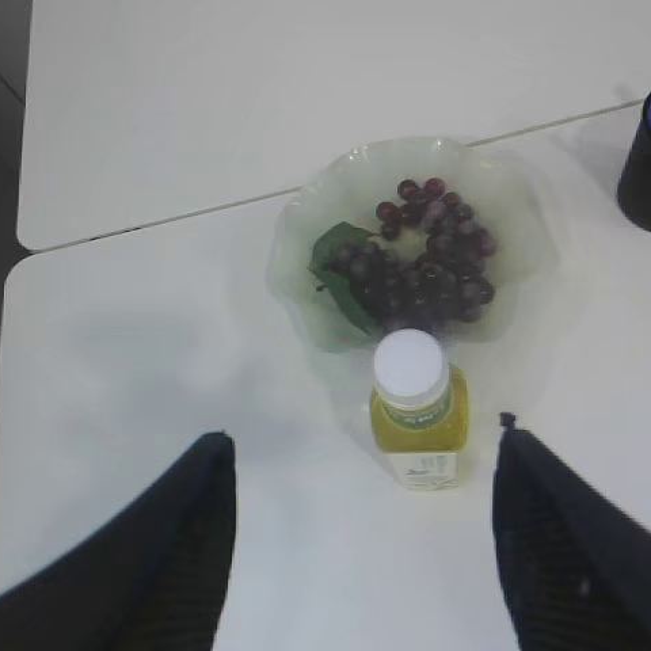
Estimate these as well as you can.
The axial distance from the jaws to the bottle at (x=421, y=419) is 22.2 centimetres.
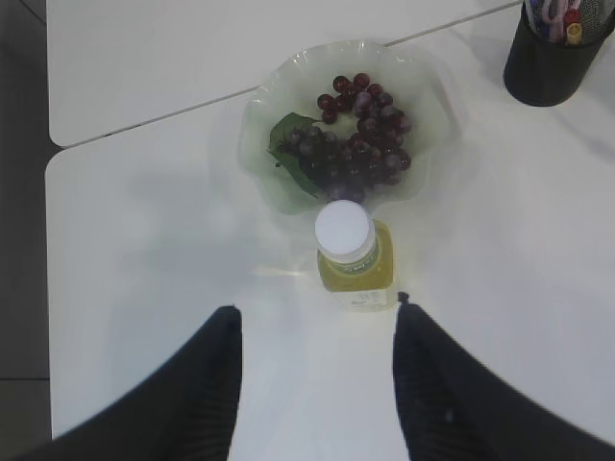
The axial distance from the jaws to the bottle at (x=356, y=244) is 17.8 centimetres.
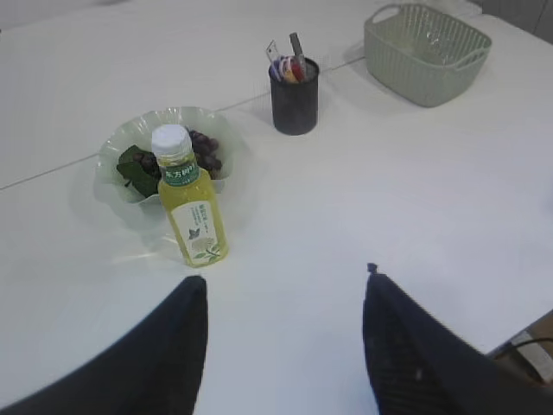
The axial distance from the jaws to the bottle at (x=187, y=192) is 34.0 centimetres.
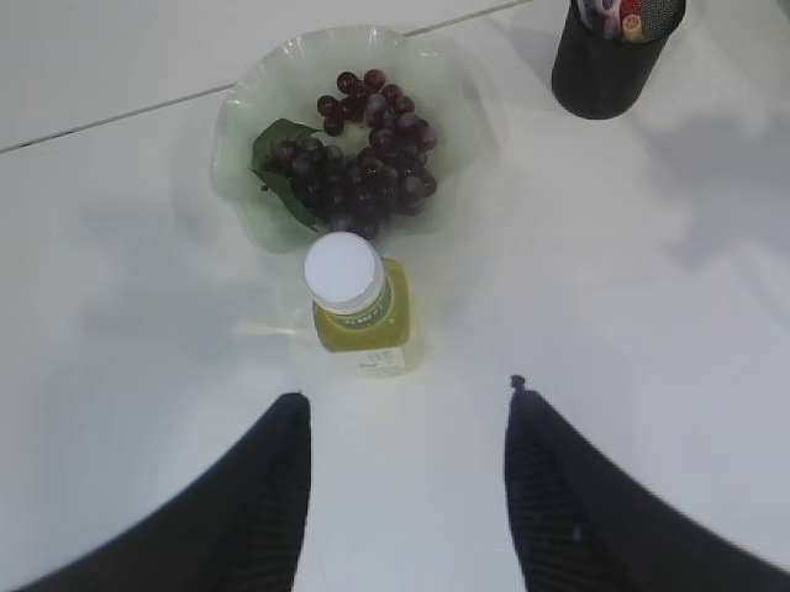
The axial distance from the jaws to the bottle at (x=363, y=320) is 20.3 centimetres.
